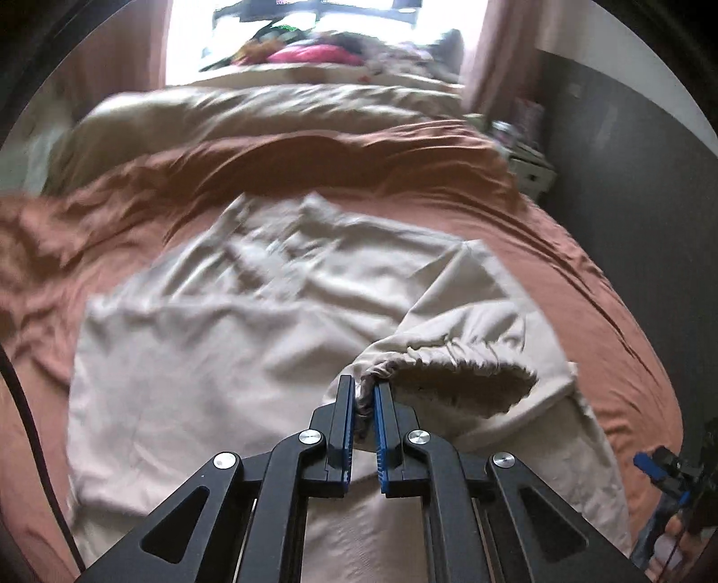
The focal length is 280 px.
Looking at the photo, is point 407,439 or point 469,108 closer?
point 407,439

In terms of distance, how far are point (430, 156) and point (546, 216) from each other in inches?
14.86

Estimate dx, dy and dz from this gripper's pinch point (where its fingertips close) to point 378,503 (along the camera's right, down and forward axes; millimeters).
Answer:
(17, 135, 68)

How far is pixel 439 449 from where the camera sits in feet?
0.230

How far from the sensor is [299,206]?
44.1 cm

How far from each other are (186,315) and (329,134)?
447 mm

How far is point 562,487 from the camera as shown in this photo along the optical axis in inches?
7.66

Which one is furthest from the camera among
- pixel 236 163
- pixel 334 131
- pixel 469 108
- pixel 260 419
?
pixel 469 108

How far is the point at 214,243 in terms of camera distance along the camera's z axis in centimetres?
35.2

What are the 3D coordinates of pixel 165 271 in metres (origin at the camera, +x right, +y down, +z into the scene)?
(-0.283, -0.057, 0.327)

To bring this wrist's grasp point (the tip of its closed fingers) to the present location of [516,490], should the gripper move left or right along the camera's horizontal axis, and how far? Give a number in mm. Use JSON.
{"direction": "right", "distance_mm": 39}

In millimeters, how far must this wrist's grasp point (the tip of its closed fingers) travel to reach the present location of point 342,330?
161

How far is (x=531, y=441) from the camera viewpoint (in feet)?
0.776

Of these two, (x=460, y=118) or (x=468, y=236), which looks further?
(x=460, y=118)

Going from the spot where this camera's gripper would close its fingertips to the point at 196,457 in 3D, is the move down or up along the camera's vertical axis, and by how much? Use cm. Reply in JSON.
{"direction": "down", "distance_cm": 10.4}

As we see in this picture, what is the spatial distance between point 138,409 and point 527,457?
41.9cm

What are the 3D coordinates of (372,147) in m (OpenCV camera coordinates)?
(0.026, -0.342, 0.506)

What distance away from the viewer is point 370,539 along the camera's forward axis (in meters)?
0.177

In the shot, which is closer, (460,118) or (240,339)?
(240,339)

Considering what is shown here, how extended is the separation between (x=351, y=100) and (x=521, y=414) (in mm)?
842

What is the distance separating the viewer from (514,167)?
41.45 inches

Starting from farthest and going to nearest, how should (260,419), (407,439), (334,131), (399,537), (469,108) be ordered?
1. (469,108)
2. (334,131)
3. (260,419)
4. (399,537)
5. (407,439)

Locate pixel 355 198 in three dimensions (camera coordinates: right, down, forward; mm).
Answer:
(-8, -210, 489)

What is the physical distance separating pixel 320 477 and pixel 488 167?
706 millimetres

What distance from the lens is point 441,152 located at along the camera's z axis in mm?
536

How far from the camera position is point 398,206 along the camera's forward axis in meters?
0.495

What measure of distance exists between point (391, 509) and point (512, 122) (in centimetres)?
170.5
